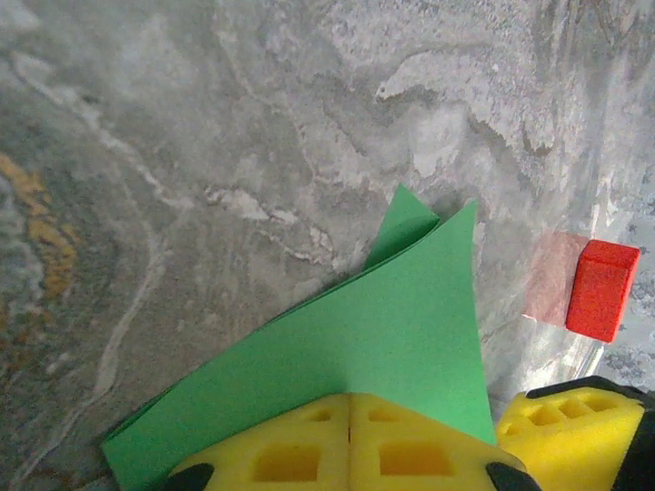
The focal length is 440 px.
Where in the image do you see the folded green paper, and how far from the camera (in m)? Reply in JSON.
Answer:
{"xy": [368, 331], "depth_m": 0.092}

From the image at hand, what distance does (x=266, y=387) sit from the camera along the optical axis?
7.4cm

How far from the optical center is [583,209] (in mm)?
246

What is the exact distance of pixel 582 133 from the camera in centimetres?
20.1

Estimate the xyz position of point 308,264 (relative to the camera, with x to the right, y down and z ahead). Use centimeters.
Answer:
(-0.3, 0.3, 7.6)

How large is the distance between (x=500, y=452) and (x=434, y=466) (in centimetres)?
1.1

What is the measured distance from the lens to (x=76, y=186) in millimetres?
45

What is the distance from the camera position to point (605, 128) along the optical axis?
0.778 ft

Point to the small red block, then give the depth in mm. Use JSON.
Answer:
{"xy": [602, 289], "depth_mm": 274}

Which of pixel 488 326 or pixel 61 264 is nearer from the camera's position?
pixel 61 264

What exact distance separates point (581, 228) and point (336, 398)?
0.230 metres

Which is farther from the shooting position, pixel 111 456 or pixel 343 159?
pixel 343 159

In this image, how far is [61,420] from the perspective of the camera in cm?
5.0

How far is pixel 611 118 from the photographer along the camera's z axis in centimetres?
24.0

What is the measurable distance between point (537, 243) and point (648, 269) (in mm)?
479

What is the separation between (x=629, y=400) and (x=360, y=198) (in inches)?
5.70

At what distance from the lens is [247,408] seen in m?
0.072

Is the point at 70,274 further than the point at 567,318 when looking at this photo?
No

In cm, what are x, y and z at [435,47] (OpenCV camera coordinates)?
(2.2, -4.1, 8.9)
